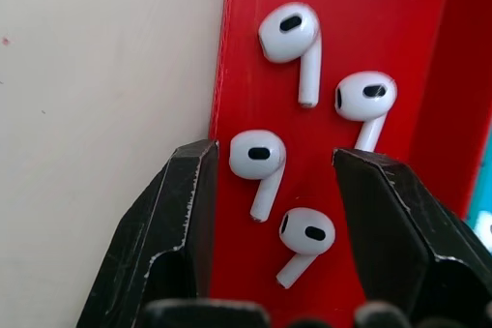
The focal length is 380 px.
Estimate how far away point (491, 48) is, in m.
0.10
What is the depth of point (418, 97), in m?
0.13
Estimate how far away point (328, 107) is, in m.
0.12
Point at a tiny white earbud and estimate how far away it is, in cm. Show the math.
Pixel: (289, 32)
Edge pixels: (265, 55), (321, 55)
Size in pixels = 321 − 265 = 56 px
Physical size ≈ 1.7 cm
Distance from the camera = focal length × physical size / size in pixels = 380 × 1.7 / 56 = 11.5 cm
